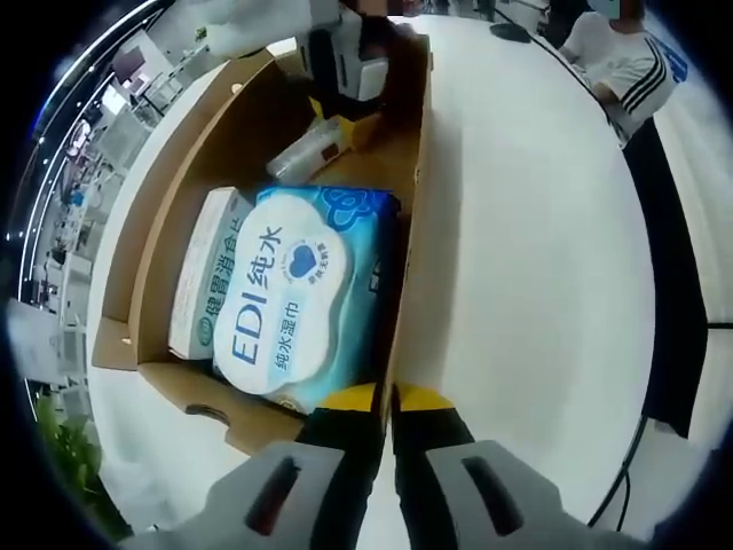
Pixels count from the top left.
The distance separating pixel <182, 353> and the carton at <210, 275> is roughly 5.4 cm.
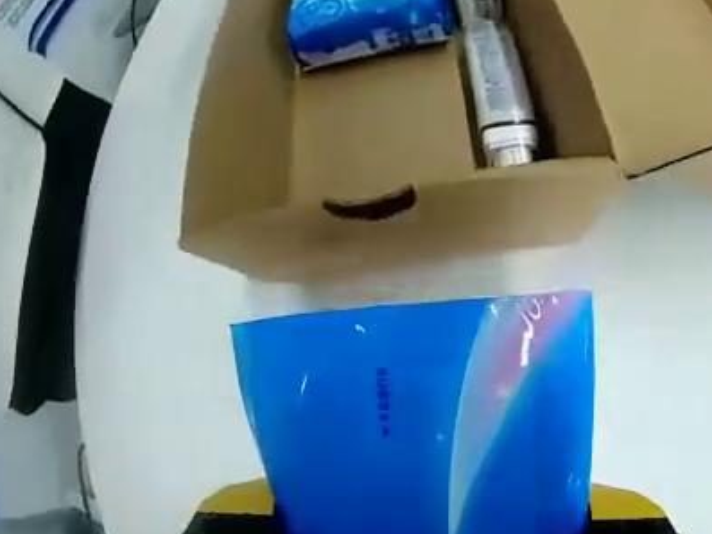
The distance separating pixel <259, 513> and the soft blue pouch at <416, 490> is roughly 4.1 cm.
